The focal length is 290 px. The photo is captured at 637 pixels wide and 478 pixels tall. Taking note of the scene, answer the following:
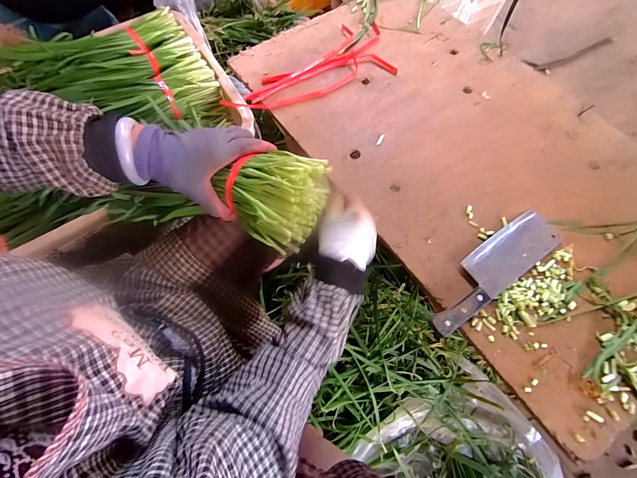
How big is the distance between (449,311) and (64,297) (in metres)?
0.444

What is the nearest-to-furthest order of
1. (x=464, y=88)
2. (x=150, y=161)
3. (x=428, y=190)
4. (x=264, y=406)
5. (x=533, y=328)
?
(x=264, y=406) → (x=150, y=161) → (x=533, y=328) → (x=428, y=190) → (x=464, y=88)

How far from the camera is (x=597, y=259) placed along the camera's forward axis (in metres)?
0.458

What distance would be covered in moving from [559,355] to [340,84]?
1.955 feet

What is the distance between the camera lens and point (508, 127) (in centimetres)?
54.2

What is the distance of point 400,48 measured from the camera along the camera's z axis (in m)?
0.632

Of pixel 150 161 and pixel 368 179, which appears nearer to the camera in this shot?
pixel 150 161

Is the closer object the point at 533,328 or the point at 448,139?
the point at 533,328

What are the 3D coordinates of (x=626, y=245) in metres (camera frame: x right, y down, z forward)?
(0.503, 0.010, 0.467)

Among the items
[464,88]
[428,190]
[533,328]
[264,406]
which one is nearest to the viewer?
[264,406]

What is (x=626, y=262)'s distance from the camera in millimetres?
456

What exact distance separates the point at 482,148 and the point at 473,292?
0.903 ft

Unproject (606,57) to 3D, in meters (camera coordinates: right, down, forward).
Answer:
(1.112, -0.701, 1.104)

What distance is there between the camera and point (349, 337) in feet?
1.939

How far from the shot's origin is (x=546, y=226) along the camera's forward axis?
0.475 meters

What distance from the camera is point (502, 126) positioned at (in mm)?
545

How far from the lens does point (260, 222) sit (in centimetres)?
33.5

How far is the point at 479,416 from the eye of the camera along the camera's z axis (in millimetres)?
689

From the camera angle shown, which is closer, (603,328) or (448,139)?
(603,328)

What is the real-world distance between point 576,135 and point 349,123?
1.431 feet

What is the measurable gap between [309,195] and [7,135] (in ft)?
0.976

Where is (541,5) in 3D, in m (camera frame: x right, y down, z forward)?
(0.927, -0.973, 1.192)

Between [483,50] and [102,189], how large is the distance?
77.4cm
